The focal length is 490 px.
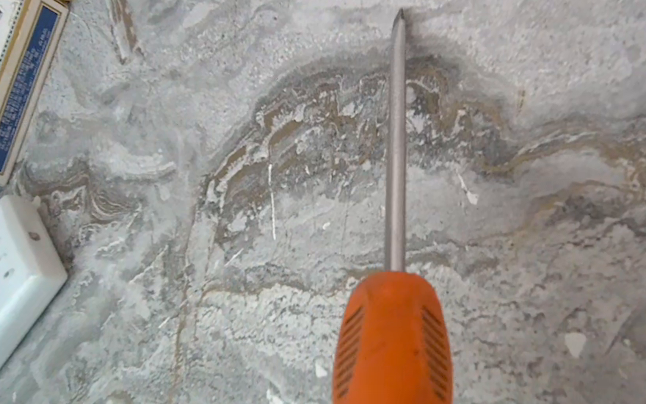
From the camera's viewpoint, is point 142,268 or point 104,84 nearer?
point 142,268

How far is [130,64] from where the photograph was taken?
9.20 inches

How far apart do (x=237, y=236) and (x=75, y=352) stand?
89 mm

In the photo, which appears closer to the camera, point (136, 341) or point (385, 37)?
point (385, 37)

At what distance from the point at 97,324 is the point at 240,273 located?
73mm

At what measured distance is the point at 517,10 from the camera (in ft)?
0.48

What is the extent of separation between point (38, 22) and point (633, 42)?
10.16 inches

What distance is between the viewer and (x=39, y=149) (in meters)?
0.26

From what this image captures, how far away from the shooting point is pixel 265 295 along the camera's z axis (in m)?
0.17

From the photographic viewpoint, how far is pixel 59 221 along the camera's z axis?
0.778 feet

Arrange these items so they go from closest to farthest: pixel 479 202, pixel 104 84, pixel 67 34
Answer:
1. pixel 479 202
2. pixel 104 84
3. pixel 67 34

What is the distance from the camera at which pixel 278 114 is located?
186 mm

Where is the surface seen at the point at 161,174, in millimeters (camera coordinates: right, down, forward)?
(-64, -10, 210)

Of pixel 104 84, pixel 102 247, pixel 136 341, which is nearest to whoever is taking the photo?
pixel 136 341

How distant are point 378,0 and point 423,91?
39mm

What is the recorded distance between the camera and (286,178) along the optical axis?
0.18 meters

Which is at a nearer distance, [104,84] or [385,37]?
[385,37]

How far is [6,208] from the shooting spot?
0.759ft

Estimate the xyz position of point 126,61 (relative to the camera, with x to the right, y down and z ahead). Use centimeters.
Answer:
(-8.7, -5.9, 23.6)

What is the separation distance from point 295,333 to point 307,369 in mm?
12

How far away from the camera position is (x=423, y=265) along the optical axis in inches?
5.76

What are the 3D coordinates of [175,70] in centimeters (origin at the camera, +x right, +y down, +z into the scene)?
(-6.1, -5.2, 21.8)

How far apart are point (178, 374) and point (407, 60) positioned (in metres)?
0.13
